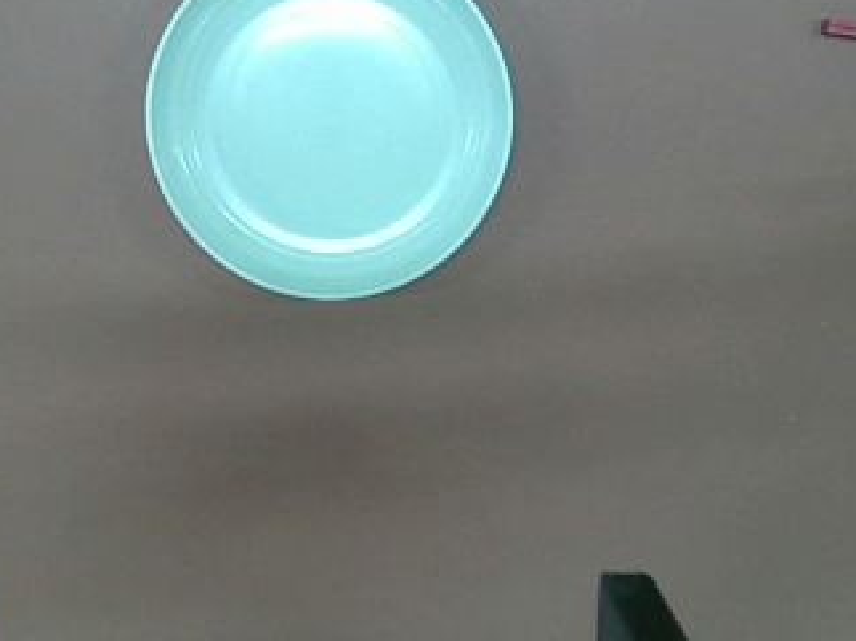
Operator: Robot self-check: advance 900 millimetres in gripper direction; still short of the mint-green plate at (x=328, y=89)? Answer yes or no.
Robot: No.
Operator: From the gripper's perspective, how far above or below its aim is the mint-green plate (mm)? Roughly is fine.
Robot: Up 91 millimetres.
